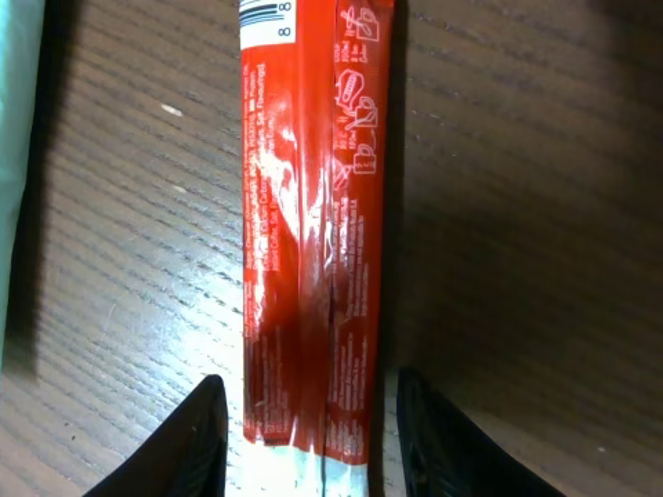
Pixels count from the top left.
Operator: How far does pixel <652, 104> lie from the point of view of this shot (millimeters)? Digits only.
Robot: 85
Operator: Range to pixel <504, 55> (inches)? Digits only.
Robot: 3.4
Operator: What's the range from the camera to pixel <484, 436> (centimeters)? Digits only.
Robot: 6.7
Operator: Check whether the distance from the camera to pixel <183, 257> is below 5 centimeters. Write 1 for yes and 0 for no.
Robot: 0
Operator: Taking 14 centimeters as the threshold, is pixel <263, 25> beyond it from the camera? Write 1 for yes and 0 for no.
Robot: 0
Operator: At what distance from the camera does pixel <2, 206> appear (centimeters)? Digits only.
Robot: 9.8
